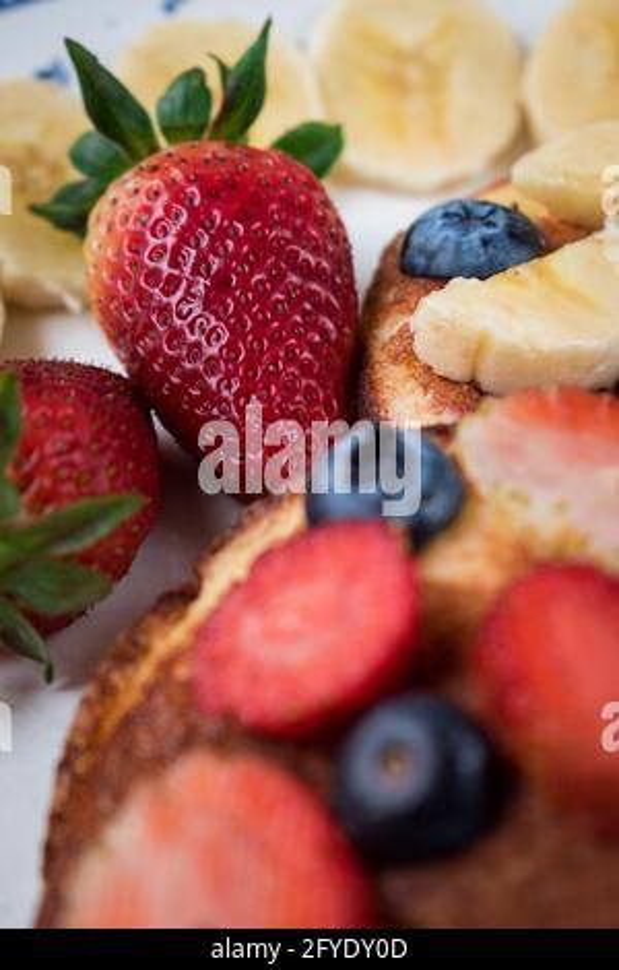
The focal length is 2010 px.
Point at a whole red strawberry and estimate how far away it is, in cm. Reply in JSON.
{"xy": [215, 252], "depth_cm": 23.6}
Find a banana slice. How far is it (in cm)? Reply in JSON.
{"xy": [227, 46], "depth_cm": 29.5}
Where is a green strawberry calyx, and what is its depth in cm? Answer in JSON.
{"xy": [174, 126], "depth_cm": 25.0}
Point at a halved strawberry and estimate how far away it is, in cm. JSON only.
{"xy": [219, 855], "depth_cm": 17.3}
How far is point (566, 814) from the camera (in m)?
0.174
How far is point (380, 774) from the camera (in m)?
0.172
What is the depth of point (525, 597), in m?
0.178
